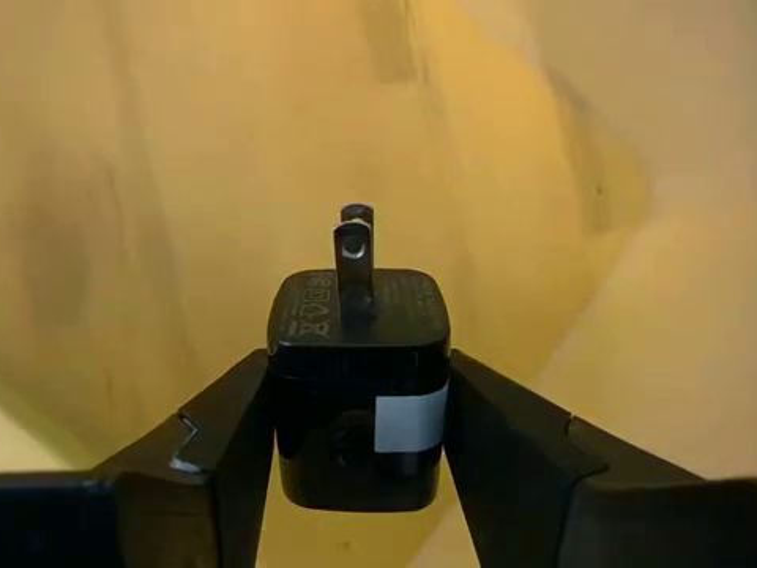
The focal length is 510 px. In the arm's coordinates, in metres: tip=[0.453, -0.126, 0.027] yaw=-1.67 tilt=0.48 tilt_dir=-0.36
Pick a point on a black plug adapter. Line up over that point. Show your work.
Black plug adapter: at (357, 322)
Spot straight below the gripper: (367, 377)
Offset right in the picture ≈ -0.005 m
Offset up in the picture ≈ 0.011 m
Picture right, in the arm's axes = (cos(yaw), sin(yaw)) = (cos(-1.67), sin(-1.67)) = (-0.099, -0.995)
Picture up, in the arm's axes = (-sin(yaw), cos(yaw)) = (0.995, -0.099)
Move = offset right * picture right + offset up * picture up = -0.005 * (-0.099, -0.995) + 0.011 * (0.995, -0.099) = (0.011, 0.004) m
New position = tip + move = (0.453, -0.126) + (0.011, 0.004) = (0.464, -0.122) m
Distance to move = sqrt(0.011^2 + 0.004^2) = 0.012 m
Lined up already (within 0.02 m)? 0.012 < 0.02, so yes
